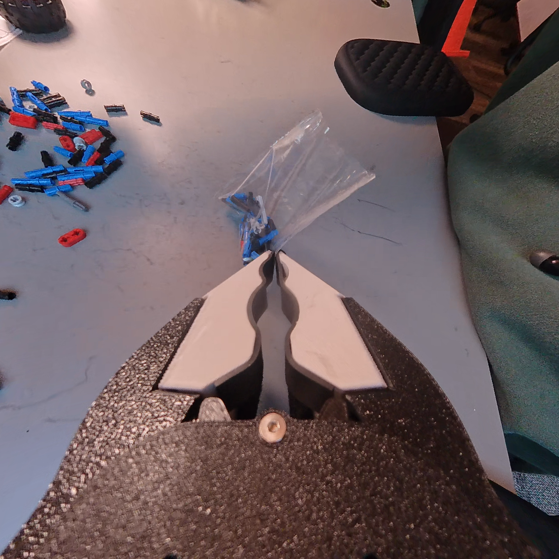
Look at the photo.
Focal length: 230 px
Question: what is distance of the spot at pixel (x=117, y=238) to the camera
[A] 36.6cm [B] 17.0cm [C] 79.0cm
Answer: [B] 17.0cm

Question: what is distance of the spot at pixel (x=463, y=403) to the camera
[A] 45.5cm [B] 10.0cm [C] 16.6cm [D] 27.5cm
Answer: [C] 16.6cm

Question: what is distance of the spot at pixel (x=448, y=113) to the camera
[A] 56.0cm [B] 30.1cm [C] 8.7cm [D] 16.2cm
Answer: [B] 30.1cm

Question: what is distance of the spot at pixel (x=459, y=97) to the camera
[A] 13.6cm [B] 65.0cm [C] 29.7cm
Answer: [C] 29.7cm

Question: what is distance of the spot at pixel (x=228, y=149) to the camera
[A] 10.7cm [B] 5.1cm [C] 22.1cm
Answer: [C] 22.1cm

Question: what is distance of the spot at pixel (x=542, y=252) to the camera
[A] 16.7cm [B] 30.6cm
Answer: [A] 16.7cm

